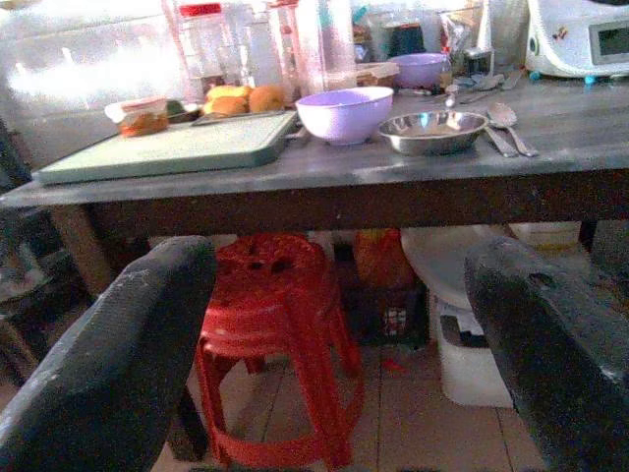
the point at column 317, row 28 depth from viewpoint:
64 cm.
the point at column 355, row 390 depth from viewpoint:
94 cm.
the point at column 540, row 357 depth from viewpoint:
7 cm.
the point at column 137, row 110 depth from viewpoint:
72 cm.
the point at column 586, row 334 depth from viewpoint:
6 cm.
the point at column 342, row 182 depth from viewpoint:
45 cm.
